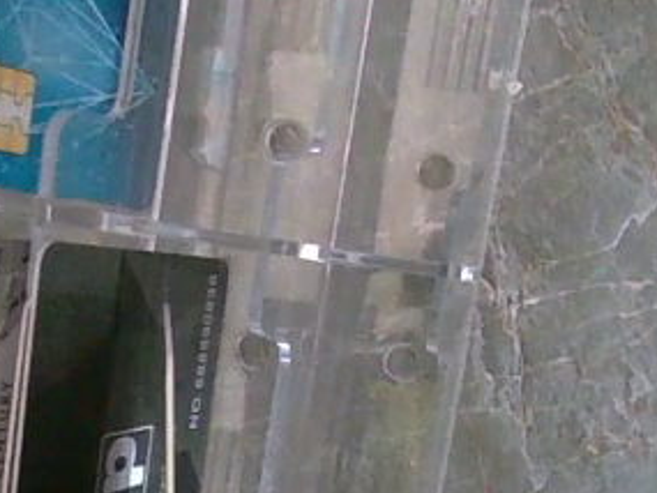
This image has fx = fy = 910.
distance the spot at [381, 125] to the spot at [252, 461] (m): 0.069
Euclidean the spot at [141, 79]–the spot at [49, 213] (m): 0.025
range delta the spot at [381, 125] minus the spot at [42, 148] (m): 0.059
sensor-to-spot at [88, 395] distance (m): 0.123
nearer item, the spot at [61, 415] vs the spot at [252, 461]: spot at [61, 415]
lens-to-spot at [49, 213] distance (m): 0.124
the spot at [141, 79] range from camera (m): 0.135
